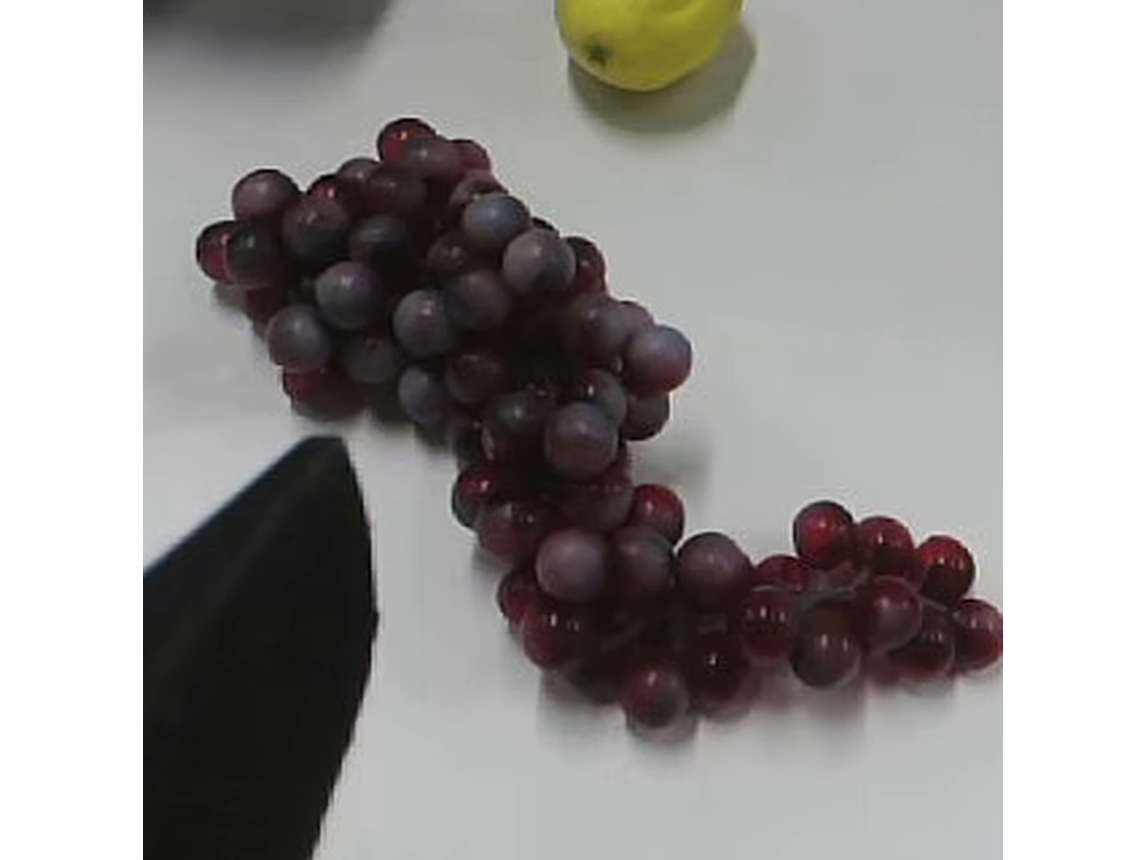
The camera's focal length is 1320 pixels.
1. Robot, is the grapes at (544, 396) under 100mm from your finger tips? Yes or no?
no
